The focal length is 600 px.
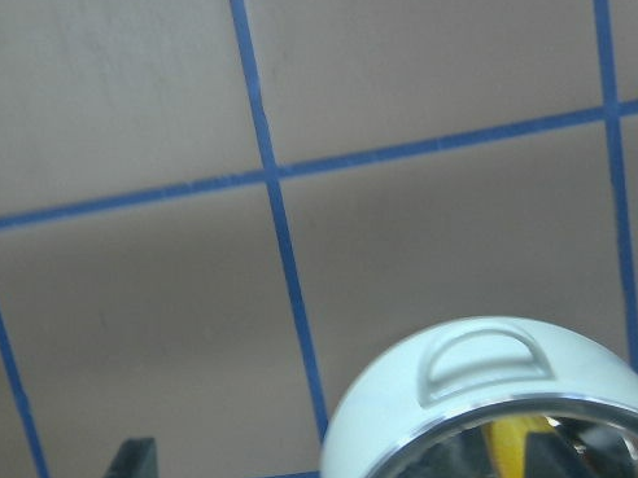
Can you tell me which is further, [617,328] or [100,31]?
[617,328]

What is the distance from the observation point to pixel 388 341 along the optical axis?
45.5cm

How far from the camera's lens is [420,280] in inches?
17.51

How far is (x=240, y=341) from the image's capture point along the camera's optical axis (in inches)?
18.01

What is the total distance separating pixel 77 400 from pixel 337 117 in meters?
0.301

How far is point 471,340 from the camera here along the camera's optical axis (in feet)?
1.136

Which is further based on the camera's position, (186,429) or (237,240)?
(186,429)

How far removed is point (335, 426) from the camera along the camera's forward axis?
0.363 metres

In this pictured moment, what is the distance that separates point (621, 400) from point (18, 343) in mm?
418

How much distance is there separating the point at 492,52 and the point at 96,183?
29.6 centimetres

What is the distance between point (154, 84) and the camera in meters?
0.420

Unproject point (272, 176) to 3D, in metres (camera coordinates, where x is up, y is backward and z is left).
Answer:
(0.045, -0.432, 0.033)

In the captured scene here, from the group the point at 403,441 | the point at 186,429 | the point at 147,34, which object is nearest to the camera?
the point at 403,441

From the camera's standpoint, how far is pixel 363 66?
1.363 feet

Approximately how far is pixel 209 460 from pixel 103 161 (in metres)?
0.249

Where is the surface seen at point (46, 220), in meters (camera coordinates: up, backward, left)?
(0.014, -0.442, 0.205)

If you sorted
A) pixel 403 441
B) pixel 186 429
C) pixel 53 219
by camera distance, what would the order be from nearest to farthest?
pixel 403 441, pixel 53 219, pixel 186 429

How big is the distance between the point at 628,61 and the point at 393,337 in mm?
250

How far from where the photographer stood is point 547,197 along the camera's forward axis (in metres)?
0.431

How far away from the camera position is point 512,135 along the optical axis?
1.388ft

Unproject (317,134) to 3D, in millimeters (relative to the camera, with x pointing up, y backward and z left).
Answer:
(75, -425, 1)

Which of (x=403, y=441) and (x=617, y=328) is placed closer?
(x=403, y=441)

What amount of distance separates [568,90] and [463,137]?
7.6 cm
